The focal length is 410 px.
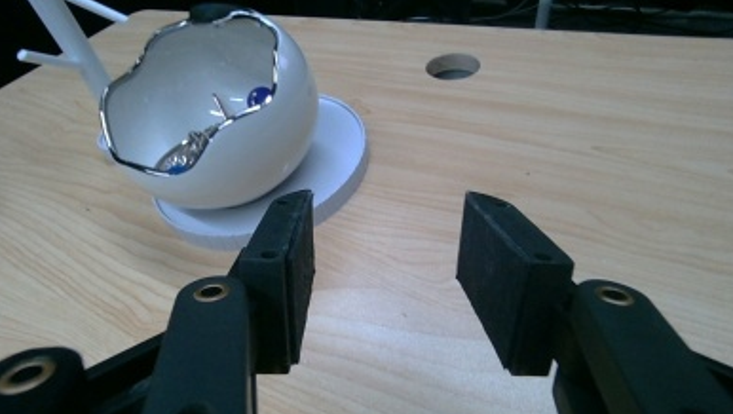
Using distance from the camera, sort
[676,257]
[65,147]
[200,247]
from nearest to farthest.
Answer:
[676,257], [200,247], [65,147]

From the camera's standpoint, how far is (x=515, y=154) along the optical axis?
0.296 metres

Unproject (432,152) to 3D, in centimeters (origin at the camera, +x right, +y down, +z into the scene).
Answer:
(4.9, -4.0, 30.9)

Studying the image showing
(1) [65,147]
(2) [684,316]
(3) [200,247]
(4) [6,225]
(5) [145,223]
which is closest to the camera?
(2) [684,316]

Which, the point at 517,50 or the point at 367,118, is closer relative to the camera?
the point at 367,118

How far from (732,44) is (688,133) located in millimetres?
134

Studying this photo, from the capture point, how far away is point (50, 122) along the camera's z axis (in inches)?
17.03

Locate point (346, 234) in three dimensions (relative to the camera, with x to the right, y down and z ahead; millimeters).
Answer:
(-13, 18, 266)

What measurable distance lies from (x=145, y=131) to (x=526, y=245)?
11.13 inches

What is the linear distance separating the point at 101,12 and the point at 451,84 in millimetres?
279

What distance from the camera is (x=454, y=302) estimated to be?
0.729 ft

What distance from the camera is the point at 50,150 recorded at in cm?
39.2

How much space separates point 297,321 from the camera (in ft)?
0.260

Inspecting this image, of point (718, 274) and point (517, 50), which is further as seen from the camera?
point (517, 50)

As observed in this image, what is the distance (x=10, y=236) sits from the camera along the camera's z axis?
0.312 metres

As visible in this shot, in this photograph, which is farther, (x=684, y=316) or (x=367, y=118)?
(x=367, y=118)

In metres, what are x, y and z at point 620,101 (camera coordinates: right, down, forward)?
(0.194, -0.081, 0.320)

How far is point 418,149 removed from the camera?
1.033ft

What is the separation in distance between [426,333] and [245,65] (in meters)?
0.223

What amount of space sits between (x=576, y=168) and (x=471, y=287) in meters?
0.219

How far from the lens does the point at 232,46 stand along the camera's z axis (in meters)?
0.283

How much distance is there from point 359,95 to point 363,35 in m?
0.124

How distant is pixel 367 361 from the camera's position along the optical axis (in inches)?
8.15
